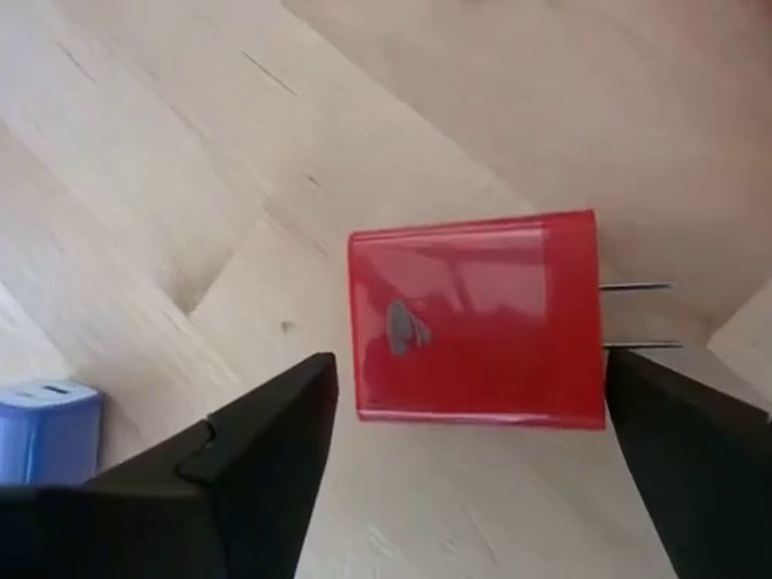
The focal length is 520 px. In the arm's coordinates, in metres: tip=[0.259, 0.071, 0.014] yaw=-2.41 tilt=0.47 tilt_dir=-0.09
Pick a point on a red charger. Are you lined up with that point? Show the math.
Red charger: at (470, 319)
Spot straight below the gripper: (480, 376)
Gap right in the image ≈ -0.001 m
Gap up in the image ≈ 0.012 m
Image right, in the arm's axes = (cos(yaw), sin(yaw)) = (cos(-2.41), sin(-2.41)) = (-0.744, -0.668)
Image up, in the arm's axes = (-sin(yaw), cos(yaw)) = (0.668, -0.744)
Move = gap right · image right + gap up · image up = -0.001 · (-0.744, -0.668) + 0.012 · (0.668, -0.744) = (0.009, -0.008) m
Target = tip + move = (0.259, 0.071) + (0.009, -0.008) = (0.268, 0.063) m
Length of the move = √(0.009² + (-0.008)²) = 0.012 m
Lined up (within 0.02 m)? 0.012 < 0.02, so yes
